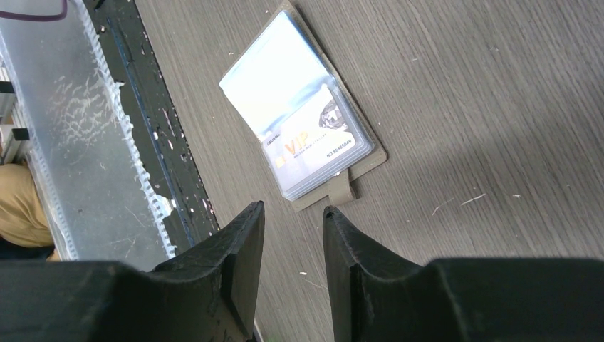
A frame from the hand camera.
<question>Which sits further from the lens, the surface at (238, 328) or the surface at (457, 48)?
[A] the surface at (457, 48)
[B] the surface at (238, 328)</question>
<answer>A</answer>
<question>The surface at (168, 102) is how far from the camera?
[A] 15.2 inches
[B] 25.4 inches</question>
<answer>A</answer>
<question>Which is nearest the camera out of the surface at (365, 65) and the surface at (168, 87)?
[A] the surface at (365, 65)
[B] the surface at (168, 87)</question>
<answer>A</answer>
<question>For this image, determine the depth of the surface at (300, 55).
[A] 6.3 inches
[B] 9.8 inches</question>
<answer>B</answer>
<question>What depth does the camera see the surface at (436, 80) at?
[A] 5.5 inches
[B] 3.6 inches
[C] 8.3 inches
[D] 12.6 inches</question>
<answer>C</answer>
